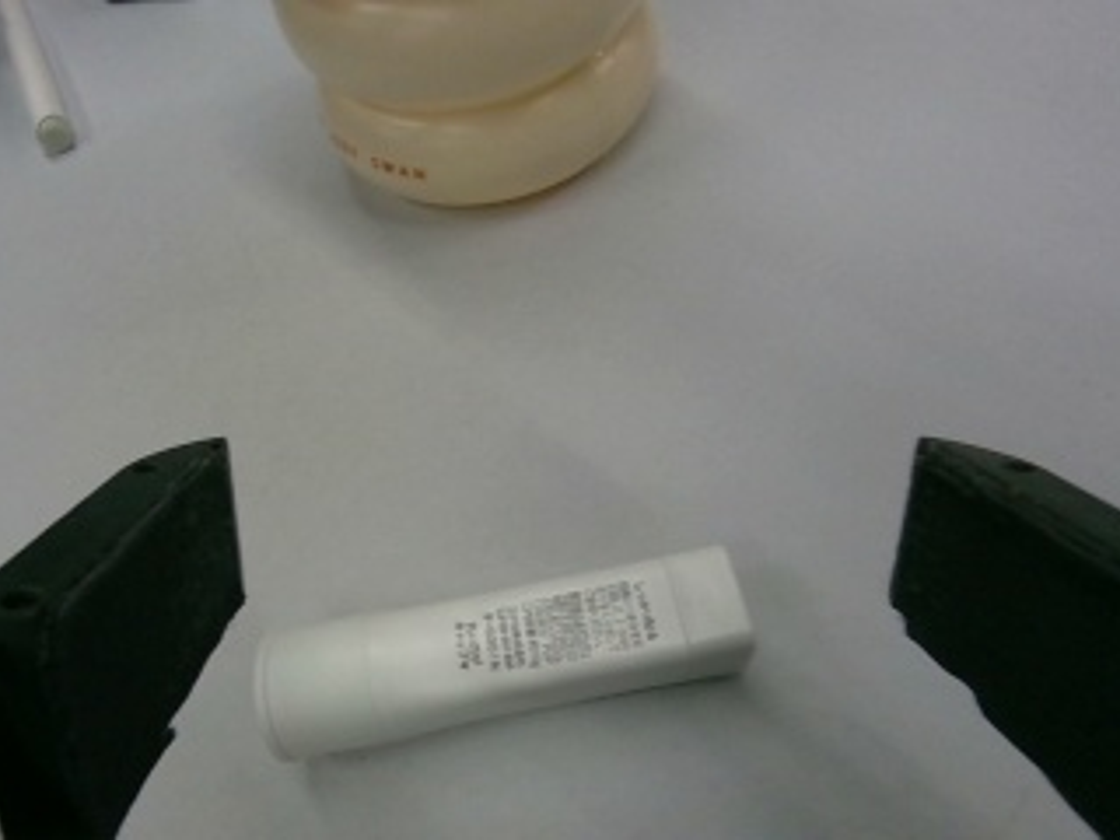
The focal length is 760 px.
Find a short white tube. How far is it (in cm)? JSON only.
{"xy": [505, 649], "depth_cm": 13.6}
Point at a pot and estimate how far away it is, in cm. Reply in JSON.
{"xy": [484, 92], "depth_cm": 18.5}
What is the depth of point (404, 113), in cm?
19.3
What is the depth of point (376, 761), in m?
0.15
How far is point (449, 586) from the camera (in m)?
0.16
